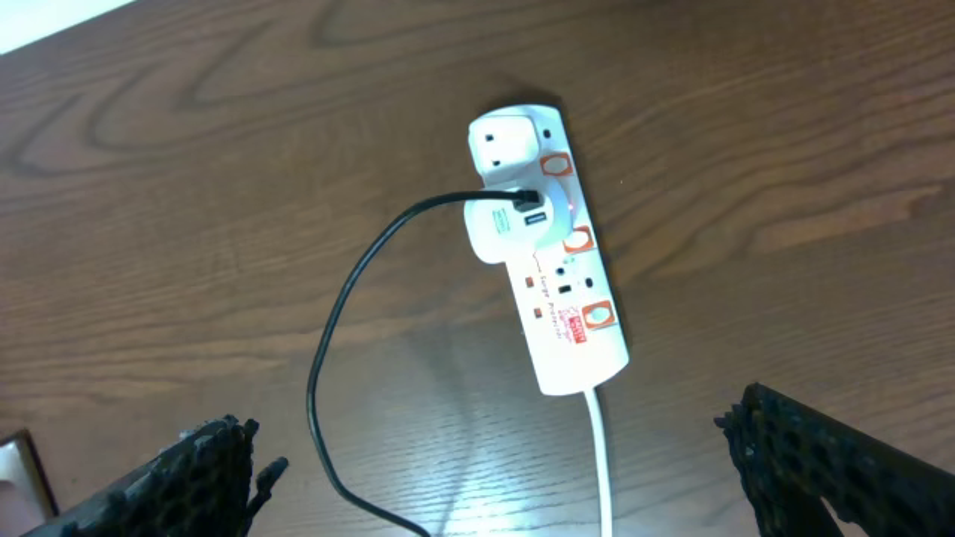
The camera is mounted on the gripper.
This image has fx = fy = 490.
(1) How far do I shift left or right to line up with the white adapter at (534, 237)? Tell me briefly.
Solution: Roughly 3.8 centimeters to the right.
(2) Moving forward 50 centimeters along where it's aimed, does the hand stay short of the white adapter at (534, 237)? Yes or no?
Solution: No.
